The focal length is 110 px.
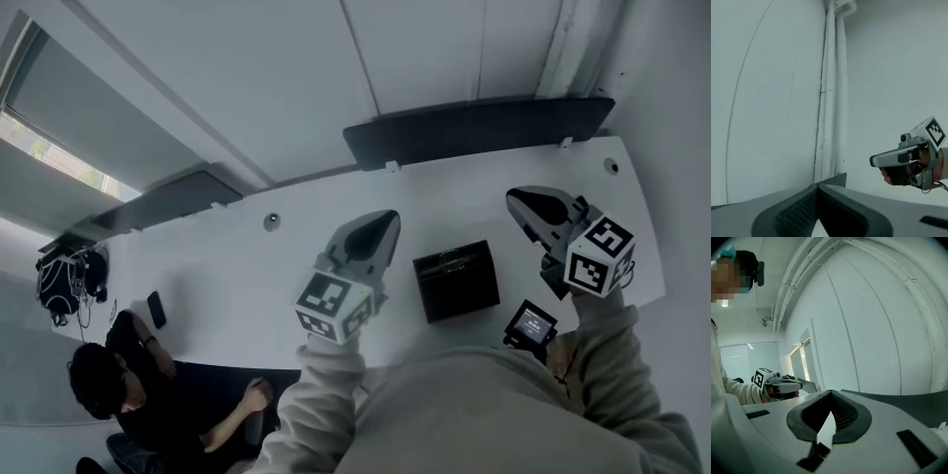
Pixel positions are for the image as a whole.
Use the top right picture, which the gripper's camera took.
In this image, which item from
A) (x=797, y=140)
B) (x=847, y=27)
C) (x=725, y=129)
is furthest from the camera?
(x=847, y=27)

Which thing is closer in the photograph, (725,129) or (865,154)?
(725,129)

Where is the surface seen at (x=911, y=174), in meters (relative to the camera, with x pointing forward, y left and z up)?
(0.225, -0.194, -0.125)

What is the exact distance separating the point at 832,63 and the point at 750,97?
651 mm

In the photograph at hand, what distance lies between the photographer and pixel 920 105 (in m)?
0.847

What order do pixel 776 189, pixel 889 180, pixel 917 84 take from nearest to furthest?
pixel 889 180
pixel 776 189
pixel 917 84

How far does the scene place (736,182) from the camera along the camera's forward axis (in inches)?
12.46

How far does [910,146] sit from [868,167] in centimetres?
77.8

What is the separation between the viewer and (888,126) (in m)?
0.924

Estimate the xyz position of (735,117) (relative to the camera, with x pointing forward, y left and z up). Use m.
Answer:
(0.352, 0.347, 0.012)

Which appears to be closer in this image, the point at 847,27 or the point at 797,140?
the point at 797,140

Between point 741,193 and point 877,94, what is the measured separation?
1.171m

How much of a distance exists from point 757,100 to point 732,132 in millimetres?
168

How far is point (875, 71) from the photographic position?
1082 mm

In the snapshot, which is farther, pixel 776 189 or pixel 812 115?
pixel 812 115

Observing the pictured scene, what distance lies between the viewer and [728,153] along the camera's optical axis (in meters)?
0.312

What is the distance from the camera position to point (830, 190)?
88mm

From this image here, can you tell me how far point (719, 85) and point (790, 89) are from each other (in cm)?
33.9

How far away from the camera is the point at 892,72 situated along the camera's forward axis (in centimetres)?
100.7

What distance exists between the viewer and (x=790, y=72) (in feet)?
1.968

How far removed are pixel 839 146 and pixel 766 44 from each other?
774 millimetres

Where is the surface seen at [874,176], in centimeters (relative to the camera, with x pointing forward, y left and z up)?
(86.7, -38.1, -47.1)

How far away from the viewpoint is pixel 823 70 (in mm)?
839
